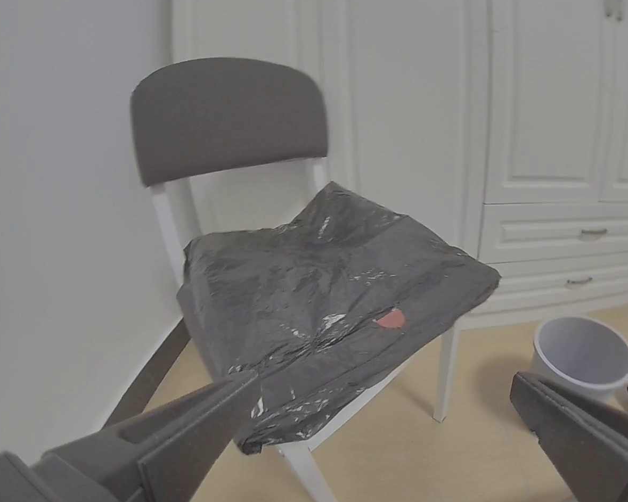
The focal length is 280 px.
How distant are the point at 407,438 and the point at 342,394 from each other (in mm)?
505

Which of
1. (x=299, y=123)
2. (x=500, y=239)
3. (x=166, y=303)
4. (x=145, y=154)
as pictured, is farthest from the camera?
(x=166, y=303)

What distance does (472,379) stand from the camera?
2.099 feet

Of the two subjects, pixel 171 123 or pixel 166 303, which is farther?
pixel 166 303

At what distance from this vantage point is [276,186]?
2.354 feet

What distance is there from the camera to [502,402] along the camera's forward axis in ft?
1.786

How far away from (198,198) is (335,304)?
63.0 cm

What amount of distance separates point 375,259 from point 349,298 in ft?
0.253

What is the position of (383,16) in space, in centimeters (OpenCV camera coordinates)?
(12.6, -53.0, 48.7)

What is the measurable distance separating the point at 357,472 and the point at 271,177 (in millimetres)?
725

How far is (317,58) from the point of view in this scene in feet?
1.843

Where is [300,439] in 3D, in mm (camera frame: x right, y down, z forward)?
(-18, 150, 200)

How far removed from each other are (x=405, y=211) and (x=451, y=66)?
0.376 m

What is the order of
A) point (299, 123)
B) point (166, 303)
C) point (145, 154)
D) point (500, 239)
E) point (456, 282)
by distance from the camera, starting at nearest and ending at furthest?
point (456, 282)
point (145, 154)
point (299, 123)
point (500, 239)
point (166, 303)

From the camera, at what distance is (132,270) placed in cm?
80.1

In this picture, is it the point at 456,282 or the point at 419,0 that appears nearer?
the point at 456,282

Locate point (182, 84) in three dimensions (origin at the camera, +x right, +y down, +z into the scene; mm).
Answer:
(-232, -270, 413)

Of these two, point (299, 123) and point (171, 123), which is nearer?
point (171, 123)

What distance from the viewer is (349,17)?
50.4 cm

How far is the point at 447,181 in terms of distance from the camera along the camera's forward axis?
0.618 meters

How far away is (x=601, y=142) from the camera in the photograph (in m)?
0.459

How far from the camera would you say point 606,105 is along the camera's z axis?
41.1cm

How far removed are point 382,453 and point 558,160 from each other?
2.837 ft
